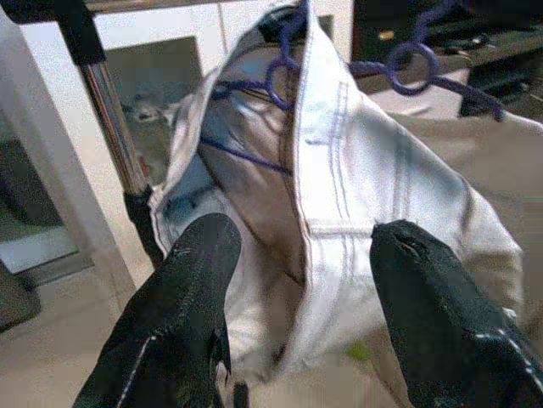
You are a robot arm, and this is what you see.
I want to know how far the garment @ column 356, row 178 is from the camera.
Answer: 0.241 m
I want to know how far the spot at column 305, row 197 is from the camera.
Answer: 0.231 m
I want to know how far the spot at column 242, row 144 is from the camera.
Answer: 0.365 m
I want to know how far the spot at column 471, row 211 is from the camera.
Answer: 0.230 m
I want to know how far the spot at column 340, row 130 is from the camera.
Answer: 0.242 m
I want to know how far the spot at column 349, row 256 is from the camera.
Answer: 0.229 m
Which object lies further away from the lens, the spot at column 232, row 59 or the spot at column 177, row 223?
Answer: the spot at column 177, row 223
